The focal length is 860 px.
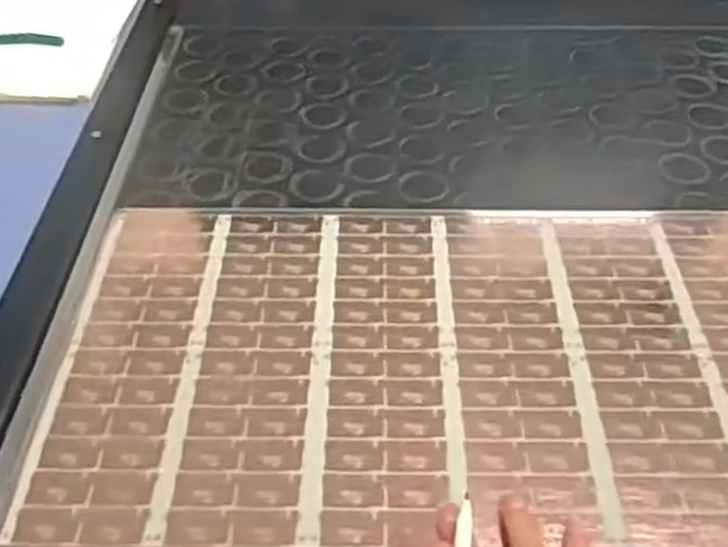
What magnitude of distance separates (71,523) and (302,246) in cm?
25.9

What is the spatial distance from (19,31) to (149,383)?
51.1 cm

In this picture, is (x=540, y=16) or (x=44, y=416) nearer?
(x=44, y=416)

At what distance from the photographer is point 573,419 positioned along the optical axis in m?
0.536

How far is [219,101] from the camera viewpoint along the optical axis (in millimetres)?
807

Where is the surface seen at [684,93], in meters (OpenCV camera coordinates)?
(0.302, -0.170, 0.804)

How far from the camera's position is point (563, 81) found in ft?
2.693

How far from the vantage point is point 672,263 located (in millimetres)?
628

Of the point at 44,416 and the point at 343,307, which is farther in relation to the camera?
the point at 343,307

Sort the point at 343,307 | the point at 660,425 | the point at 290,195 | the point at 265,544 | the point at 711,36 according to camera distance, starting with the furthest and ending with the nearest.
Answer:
the point at 711,36
the point at 290,195
the point at 343,307
the point at 660,425
the point at 265,544

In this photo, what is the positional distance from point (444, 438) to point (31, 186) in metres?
0.409

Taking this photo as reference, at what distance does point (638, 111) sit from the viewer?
0.781 meters

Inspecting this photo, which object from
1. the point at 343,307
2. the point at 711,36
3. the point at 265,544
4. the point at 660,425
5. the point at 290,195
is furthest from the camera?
the point at 711,36

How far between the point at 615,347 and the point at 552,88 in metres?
0.329

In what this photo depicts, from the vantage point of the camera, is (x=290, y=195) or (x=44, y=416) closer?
(x=44, y=416)

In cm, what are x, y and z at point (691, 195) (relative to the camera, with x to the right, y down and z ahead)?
(26.5, -6.4, 69.3)

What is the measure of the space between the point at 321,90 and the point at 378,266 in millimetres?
259

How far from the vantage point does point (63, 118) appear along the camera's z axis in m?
0.782

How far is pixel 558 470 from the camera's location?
510 mm

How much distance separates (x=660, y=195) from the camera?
0.696m

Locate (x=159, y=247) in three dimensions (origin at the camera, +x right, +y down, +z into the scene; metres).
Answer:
(-0.154, -0.020, 0.653)

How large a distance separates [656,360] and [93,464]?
35.9cm

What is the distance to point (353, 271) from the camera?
633mm
